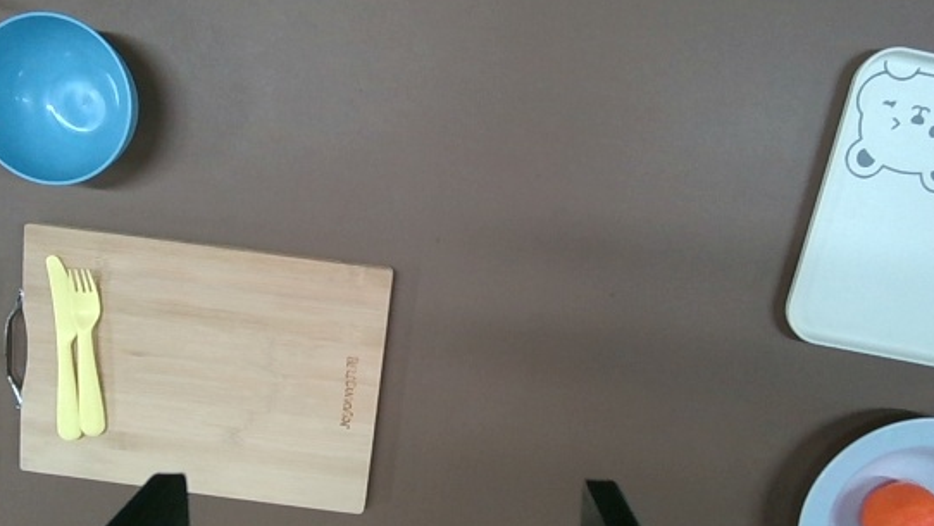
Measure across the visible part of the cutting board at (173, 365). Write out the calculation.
Real size ≈ 32.2 cm
Endpoints: (29, 348), (377, 391)
Size in pixels = √((377 - 29)² + (391 - 348)²) = 351 px
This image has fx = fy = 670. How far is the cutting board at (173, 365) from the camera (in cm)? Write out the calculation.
Distance = focal length × real size / size in pixels = 670 × 32.2 / 351 = 61.5 cm
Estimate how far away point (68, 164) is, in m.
0.566
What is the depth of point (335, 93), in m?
0.580
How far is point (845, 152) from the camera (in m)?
0.585
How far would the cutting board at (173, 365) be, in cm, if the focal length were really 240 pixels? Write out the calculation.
Distance = focal length × real size / size in pixels = 240 × 32.2 / 351 = 22.0 cm
